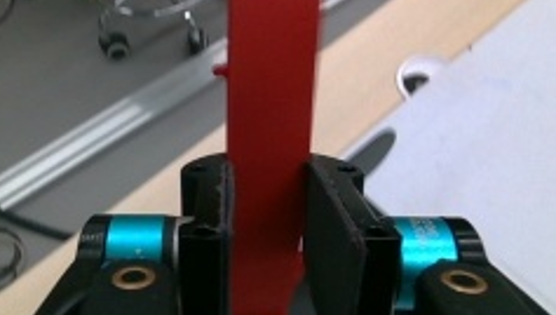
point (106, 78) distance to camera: 1177 mm
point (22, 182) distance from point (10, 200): 47 mm
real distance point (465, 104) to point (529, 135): 49 mm
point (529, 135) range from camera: 402 mm
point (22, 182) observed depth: 1045 mm
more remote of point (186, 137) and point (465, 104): point (186, 137)
